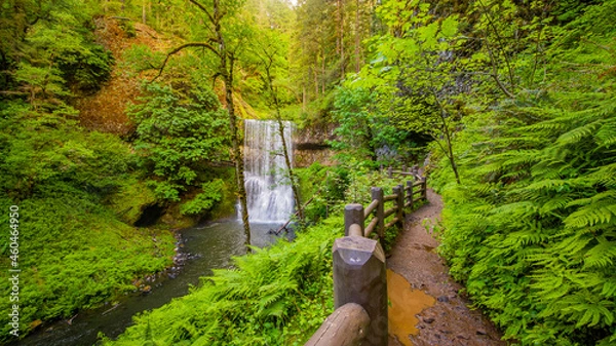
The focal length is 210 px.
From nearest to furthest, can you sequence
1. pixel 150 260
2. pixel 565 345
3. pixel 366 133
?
1. pixel 565 345
2. pixel 150 260
3. pixel 366 133

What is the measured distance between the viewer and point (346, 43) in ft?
62.4

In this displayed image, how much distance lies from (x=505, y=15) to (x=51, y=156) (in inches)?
532

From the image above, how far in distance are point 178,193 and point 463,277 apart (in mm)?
13680

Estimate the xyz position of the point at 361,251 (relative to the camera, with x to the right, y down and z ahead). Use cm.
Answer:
(30, 44, 119)

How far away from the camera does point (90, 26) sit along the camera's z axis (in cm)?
1324

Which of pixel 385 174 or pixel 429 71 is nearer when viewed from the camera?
pixel 429 71

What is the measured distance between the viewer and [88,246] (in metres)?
7.87

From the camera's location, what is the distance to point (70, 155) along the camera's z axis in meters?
8.38

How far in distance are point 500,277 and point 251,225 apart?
12831 millimetres

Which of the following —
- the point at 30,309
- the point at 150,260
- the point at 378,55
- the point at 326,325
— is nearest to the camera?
the point at 326,325

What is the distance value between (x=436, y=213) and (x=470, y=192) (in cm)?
371

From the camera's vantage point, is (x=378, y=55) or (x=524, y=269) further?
(x=378, y=55)

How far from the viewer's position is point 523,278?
223 centimetres

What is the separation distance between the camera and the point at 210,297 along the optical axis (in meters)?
3.31

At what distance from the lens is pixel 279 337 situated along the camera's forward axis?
93.3 inches

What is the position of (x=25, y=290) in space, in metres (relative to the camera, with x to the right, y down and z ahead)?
(-7.86, 3.25, 5.89)

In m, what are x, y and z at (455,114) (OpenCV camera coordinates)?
(6.57, -2.61, 9.46)

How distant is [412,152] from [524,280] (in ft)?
45.2

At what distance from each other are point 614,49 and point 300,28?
68.7ft

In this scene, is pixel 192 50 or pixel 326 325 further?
pixel 192 50

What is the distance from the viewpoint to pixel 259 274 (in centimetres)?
315

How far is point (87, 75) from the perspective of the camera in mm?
11906
